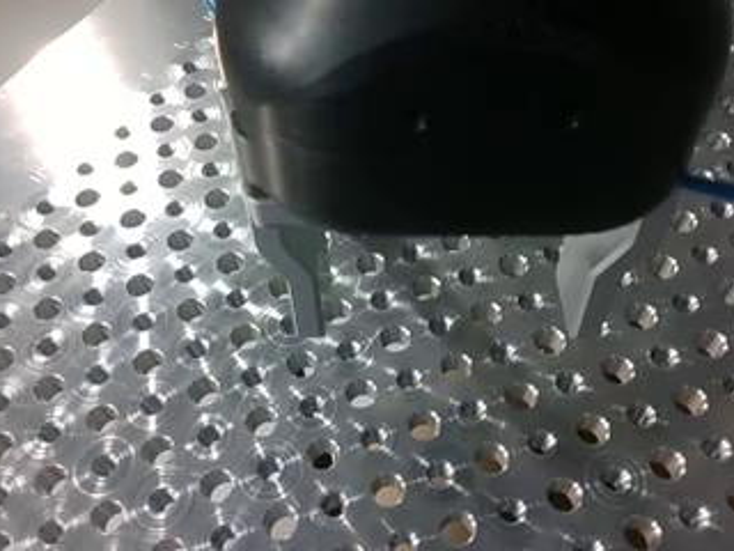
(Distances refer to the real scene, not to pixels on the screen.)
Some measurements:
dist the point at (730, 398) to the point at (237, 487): 5.3 inches.
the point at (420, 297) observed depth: 8.3 inches.
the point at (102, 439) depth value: 7.6 inches.
